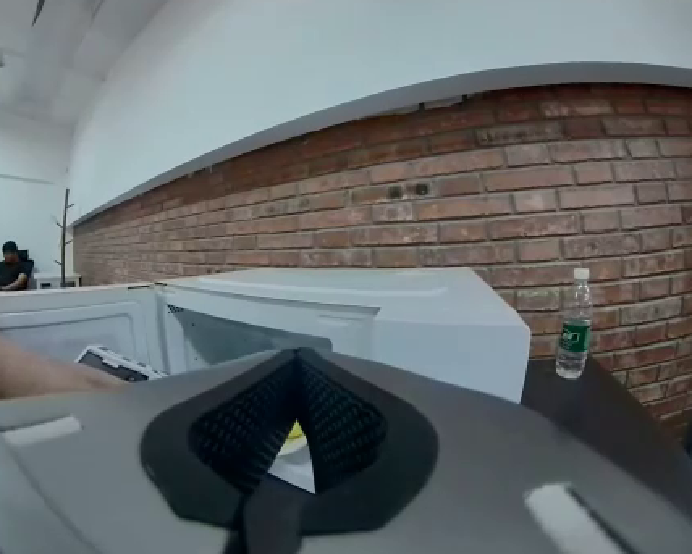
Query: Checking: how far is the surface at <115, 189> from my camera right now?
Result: 110.2 cm
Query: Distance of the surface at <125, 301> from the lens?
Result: 26.0 cm
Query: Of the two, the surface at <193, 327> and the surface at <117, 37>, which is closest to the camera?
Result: The surface at <193, 327>
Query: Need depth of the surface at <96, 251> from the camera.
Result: 169.1 cm
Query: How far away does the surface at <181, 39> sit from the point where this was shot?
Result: 73.2 cm
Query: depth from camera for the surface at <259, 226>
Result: 82.0 cm
